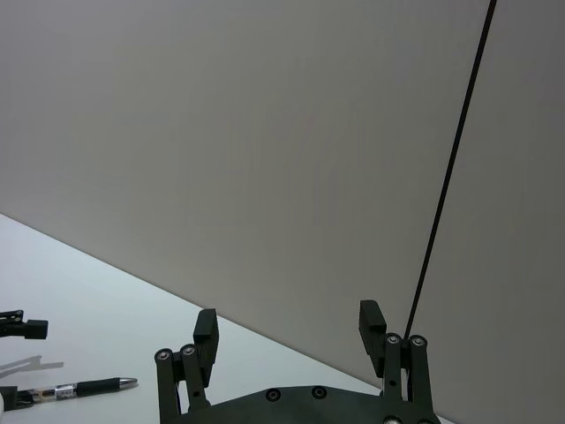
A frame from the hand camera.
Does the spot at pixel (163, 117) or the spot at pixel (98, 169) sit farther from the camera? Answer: The spot at pixel (98, 169).
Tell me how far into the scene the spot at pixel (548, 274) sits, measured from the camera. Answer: 275 mm.
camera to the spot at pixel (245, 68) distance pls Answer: 363 mm.
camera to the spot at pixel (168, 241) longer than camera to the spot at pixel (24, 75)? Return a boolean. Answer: False
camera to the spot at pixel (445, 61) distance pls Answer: 273 mm.
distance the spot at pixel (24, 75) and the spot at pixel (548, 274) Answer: 771 mm.
